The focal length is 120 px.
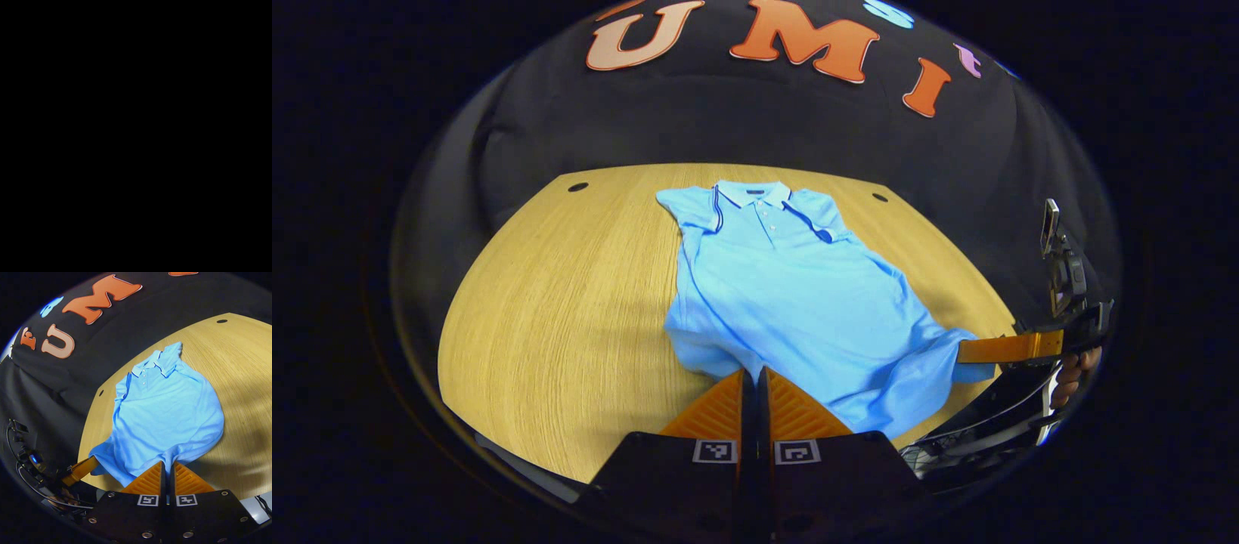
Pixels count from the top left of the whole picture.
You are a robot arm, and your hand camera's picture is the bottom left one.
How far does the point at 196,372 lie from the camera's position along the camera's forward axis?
24.8cm

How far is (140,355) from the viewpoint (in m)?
0.642

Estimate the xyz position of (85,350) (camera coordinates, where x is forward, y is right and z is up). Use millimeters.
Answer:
(625, -337, 391)

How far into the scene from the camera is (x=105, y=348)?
626 mm

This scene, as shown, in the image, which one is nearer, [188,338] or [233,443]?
[233,443]

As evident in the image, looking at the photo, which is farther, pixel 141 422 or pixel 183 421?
pixel 141 422

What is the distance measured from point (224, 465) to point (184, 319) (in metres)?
0.698

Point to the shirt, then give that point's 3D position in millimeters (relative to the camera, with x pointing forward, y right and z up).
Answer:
(164,415), at (260, 63, -19)

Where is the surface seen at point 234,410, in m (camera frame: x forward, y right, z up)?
(0.152, 0.160, -0.003)

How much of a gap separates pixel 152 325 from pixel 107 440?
626 millimetres

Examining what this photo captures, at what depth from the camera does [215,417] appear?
0.163 m

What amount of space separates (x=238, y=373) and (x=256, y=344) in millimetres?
137

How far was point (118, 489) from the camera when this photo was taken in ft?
0.820

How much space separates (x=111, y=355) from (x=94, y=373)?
0.704 ft

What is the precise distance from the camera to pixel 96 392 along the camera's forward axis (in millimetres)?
931

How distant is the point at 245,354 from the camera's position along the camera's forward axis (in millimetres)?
167

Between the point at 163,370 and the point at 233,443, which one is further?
the point at 163,370

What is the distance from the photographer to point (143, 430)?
0.938 feet
